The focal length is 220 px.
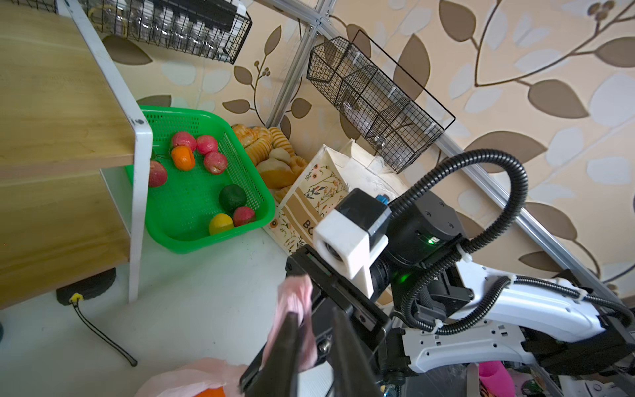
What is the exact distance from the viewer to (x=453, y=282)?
0.857 ft

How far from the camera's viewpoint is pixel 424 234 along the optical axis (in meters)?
0.195

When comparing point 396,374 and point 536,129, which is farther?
point 536,129

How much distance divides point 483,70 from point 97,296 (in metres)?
0.873

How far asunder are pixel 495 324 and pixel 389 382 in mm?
230

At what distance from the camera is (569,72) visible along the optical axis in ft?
1.435

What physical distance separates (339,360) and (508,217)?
6.89 inches

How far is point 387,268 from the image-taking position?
23.1cm

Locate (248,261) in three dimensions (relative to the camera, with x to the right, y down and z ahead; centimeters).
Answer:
(-16.9, 14.3, 54.3)

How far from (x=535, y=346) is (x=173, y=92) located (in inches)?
33.99

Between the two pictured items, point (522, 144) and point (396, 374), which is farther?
point (522, 144)

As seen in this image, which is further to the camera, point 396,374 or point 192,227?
point 192,227

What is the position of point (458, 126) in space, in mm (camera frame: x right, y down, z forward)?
(361, -171, 563)

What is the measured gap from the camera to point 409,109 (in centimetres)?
59.4

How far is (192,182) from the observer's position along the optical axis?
1.914 ft

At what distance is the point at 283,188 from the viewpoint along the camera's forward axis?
0.721 meters

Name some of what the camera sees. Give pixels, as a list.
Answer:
- orange (209,392)

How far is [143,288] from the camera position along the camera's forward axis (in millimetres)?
408
